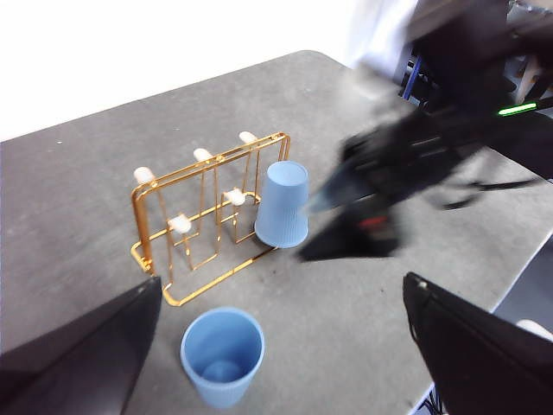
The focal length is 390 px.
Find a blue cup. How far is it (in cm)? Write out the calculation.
Position in the image: (281, 222)
Opposite edges: (281, 162), (281, 247)
Size in pixels = 247 - 162 = 85 px
Actual size ≈ 12.6 cm
Depth = focal length × actual size / size in pixels = 390 × 12.6 / 85 = 57.8 cm
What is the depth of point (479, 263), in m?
0.66
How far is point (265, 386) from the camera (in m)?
0.48
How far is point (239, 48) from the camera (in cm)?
98.7
